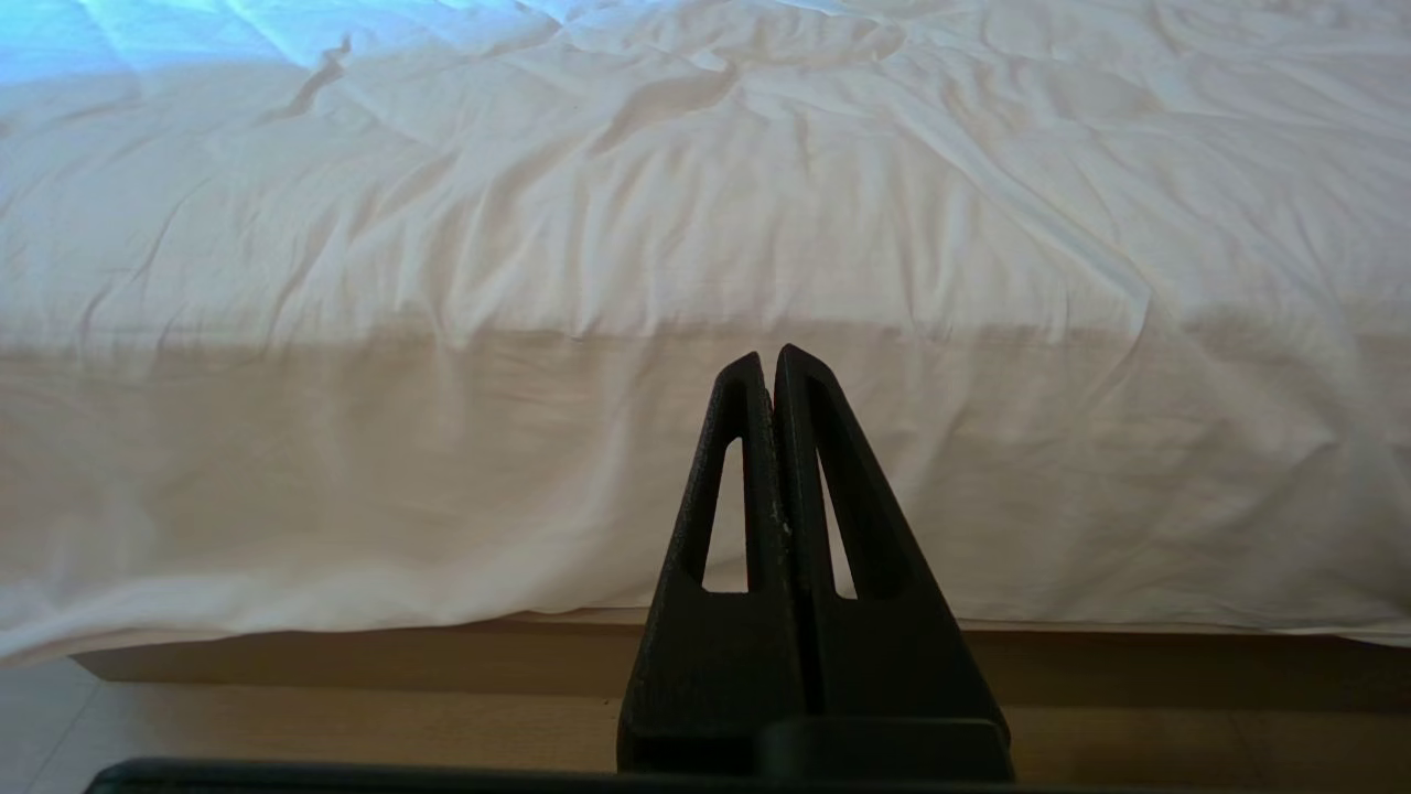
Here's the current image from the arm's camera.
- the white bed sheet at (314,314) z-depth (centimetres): 35.7
